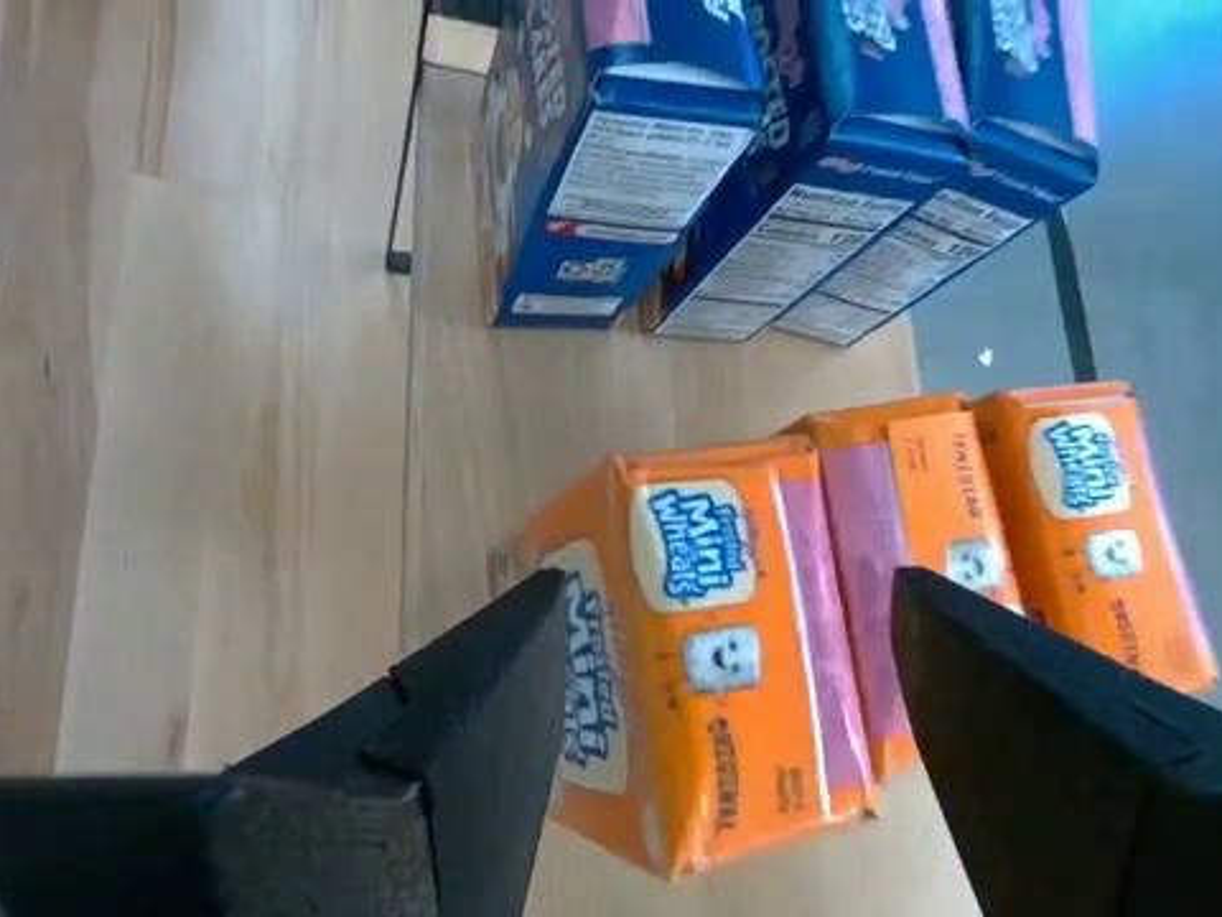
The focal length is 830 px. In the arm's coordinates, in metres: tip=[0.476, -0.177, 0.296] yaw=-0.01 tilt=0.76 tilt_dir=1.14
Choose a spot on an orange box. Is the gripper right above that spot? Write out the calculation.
Orange box: at (711, 765)
Going straight down, the gripper lands at: (653, 627)
Gap right in the picture ≈ 0.010 m
Gap up in the picture ≈ -0.022 m
Picture right, in the arm's axes = (cos(yaw), sin(yaw)) = (cos(-0.01), sin(-0.01)) = (1.000, -0.010)
Picture up, in the arm's axes = (-sin(yaw), cos(yaw)) = (0.010, 1.000)
Move = gap right · picture right + gap up · picture up = 0.010 · (1.000, -0.010) + (-0.022) · (0.010, 1.000) = (0.010, -0.022) m
Goal = tip + move = (0.476, -0.177) + (0.010, -0.022) = (0.486, -0.199) m
Distance to move = √(0.010² + (-0.022)²) = 0.024 m
Lined up (within 0.02 m)? 0.024 ≥ 0.02, so no
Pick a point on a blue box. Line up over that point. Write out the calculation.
Blue box: at (1029, 105)
Going straight down, the gripper lands at: (653, 627)
Gap right in the picture ≈ 0.098 m
Gap up in the picture ≈ 0.135 m
Picture right, in the arm's axes = (cos(yaw), sin(yaw)) = (cos(-0.01), sin(-0.01)) = (1.000, -0.010)
Picture up, in the arm's axes = (-sin(yaw), cos(yaw)) = (0.010, 1.000)
Move = gap right · picture right + gap up · picture up = 0.098 · (1.000, -0.010) + 0.135 · (0.010, 1.000) = (0.099, 0.134) m
Goal = tip + move = (0.476, -0.177) + (0.099, 0.134) = (0.575, -0.043) m
Distance to move = √(0.099² + 0.134²) = 0.167 m
Lined up to begin with (within 0.02 m)? 0.167 ≥ 0.02, so no
